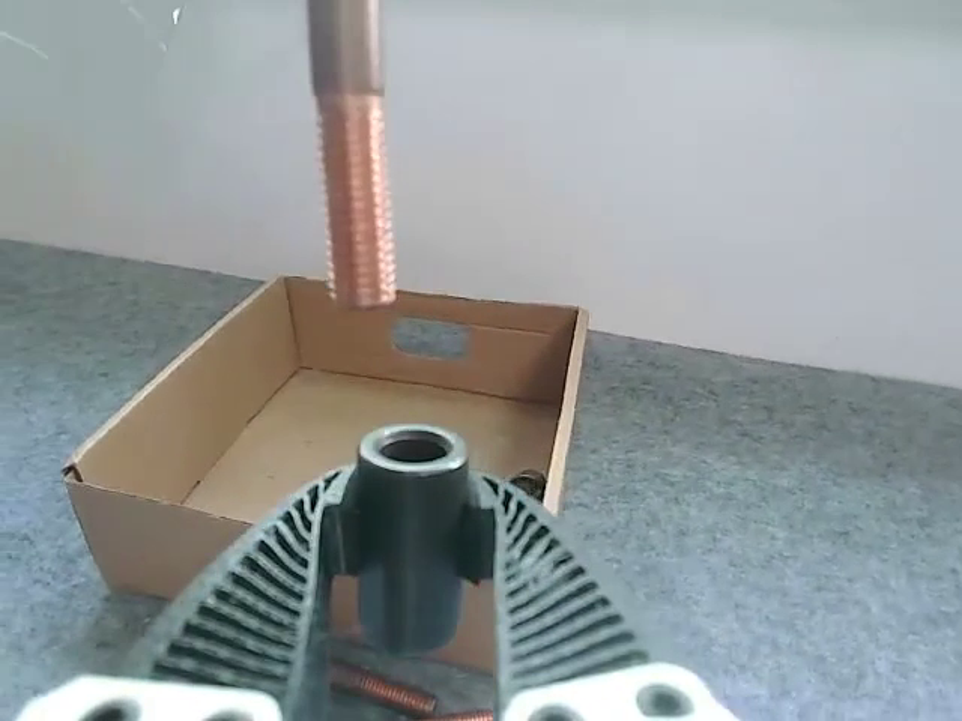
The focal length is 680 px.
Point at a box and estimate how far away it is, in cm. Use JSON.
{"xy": [301, 404], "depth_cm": 40.0}
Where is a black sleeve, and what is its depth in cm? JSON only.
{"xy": [408, 518], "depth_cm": 10.9}
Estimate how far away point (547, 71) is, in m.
0.41
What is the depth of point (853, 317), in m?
0.43
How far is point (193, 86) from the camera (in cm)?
48.3
